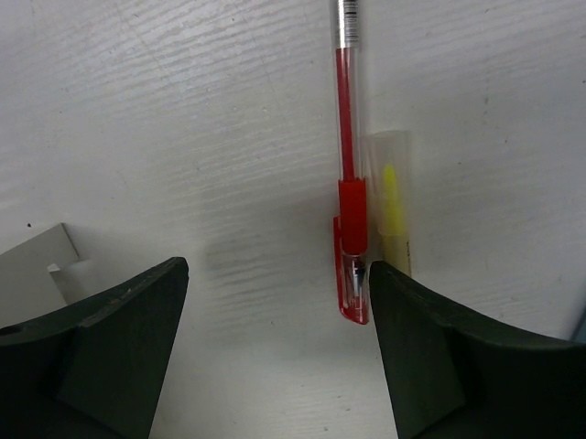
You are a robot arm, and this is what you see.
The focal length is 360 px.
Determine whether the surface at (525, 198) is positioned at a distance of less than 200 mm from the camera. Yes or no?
Yes
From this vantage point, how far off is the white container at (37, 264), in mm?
150
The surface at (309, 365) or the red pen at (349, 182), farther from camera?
surface at (309, 365)
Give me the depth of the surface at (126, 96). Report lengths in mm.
138
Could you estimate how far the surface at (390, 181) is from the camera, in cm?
13.7
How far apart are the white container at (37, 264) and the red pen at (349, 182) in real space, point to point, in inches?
5.3
